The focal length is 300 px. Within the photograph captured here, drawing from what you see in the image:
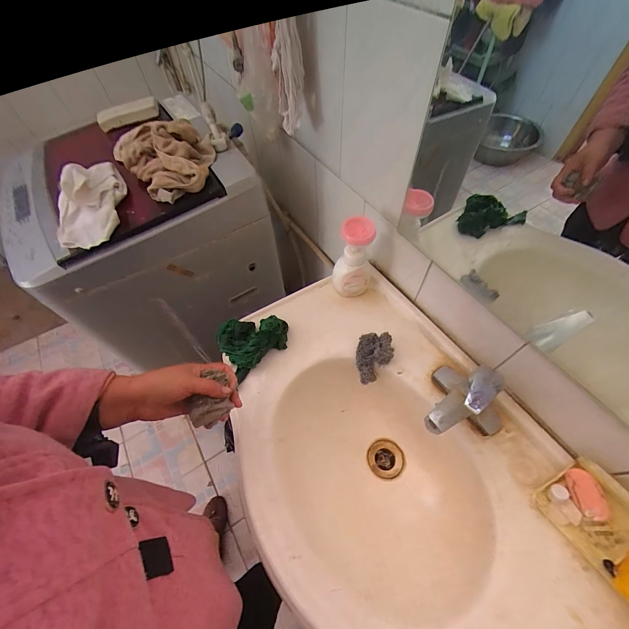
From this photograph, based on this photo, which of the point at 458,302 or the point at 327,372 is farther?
the point at 327,372

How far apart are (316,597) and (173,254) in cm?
66.9

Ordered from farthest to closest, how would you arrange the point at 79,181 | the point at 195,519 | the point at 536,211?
the point at 536,211, the point at 79,181, the point at 195,519

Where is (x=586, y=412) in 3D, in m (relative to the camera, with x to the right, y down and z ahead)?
(0.398, 0.144, 0.441)

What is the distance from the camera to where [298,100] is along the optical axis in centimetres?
59.8

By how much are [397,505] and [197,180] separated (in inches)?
29.67

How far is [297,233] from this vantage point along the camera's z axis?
3.531 feet

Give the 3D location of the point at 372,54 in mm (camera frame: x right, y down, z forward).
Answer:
(107, -474, 551)

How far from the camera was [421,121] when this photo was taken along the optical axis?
0.42 m

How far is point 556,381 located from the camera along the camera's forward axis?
1.508ft

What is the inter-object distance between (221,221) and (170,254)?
13.7 centimetres

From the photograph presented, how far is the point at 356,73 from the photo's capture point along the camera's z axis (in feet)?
1.81

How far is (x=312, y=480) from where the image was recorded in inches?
20.89

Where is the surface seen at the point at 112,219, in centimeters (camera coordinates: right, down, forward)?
(-40.9, -19.2, 61.1)

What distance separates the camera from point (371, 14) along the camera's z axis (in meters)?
0.50

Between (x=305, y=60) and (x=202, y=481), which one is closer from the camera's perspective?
(x=305, y=60)

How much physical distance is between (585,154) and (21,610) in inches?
38.93

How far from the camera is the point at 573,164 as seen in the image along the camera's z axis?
0.65m

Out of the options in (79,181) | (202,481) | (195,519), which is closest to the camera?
(195,519)

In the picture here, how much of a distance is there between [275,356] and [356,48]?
56.6cm

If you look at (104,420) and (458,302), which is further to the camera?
(458,302)

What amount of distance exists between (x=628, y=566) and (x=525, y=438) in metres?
0.18

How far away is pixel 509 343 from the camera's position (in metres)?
0.49
